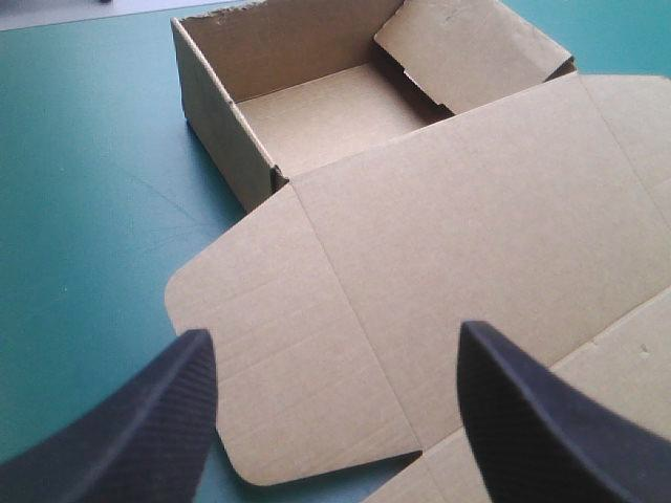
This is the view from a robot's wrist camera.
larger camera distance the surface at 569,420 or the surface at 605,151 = The surface at 605,151.
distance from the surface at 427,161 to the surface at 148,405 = 254 millimetres.
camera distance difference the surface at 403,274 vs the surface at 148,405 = 196 millimetres.
